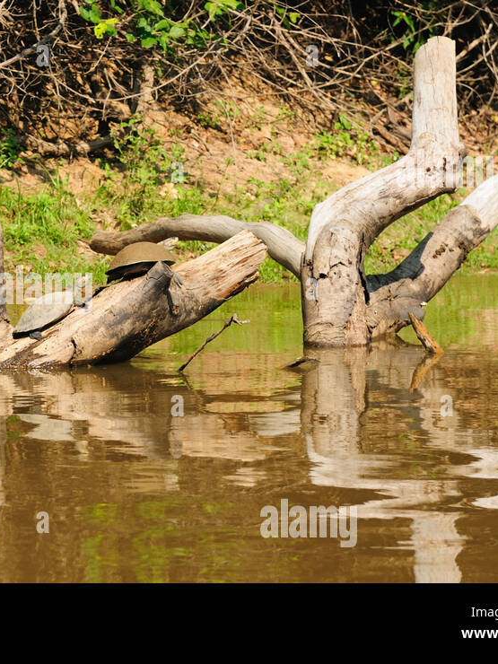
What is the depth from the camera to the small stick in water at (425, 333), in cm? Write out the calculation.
Opposite edges: (408, 314), (438, 354)
Physical size parallel to the image plane ≈ 34.7 cm
Size in the image = √((438 − 408)² + (354 − 314)²) = 50 px
Focal length ≈ 2460 px
Distance from the camera = focal length × physical size ÷ size in the image = 2460 × 34.7 ÷ 50 = 1707.2 cm
